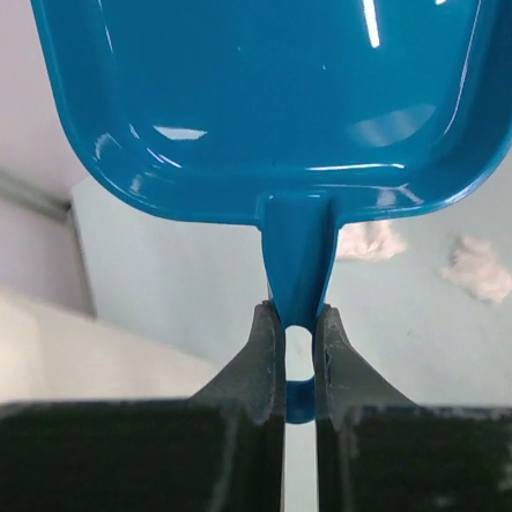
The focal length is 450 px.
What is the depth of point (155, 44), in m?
0.124
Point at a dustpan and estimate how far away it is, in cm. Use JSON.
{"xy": [296, 105], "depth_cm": 13.2}
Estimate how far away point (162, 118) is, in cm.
13.1
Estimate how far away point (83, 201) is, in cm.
67.9
